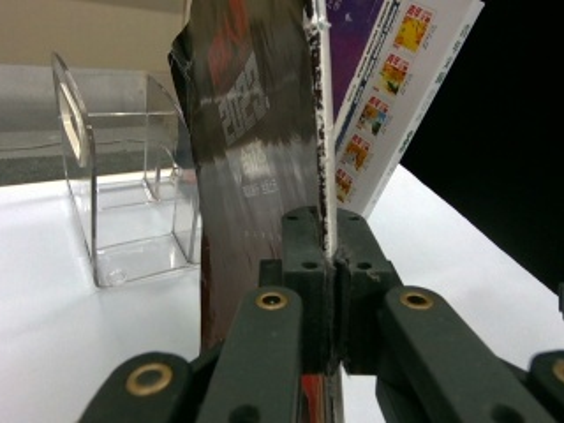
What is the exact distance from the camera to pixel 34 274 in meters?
0.321

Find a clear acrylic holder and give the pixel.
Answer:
(122, 203)

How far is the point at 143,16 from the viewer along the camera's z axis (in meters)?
1.404

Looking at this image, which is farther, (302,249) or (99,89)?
(99,89)

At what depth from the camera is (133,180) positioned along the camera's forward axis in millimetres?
436

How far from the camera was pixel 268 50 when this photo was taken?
122 mm

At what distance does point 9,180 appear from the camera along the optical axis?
1.329 m

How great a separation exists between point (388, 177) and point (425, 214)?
22.9 centimetres

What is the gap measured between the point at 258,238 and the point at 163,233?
0.249 meters

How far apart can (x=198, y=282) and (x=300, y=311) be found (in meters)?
0.299

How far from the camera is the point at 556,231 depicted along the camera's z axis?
0.955 m

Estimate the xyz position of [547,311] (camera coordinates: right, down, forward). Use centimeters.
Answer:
(31.0, 11.6, 43.7)

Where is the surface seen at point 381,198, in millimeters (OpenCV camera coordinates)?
(143, -19, 548)

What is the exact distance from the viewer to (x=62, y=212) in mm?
380

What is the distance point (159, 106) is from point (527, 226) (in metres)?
1.022

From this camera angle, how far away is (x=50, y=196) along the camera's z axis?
1.287 ft

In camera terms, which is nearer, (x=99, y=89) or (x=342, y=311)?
(x=342, y=311)

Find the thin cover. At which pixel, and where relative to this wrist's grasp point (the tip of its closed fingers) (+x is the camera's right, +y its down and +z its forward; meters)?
[254, 159], offset (-0.023, -0.030, 0.049)

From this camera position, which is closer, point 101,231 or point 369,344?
point 369,344
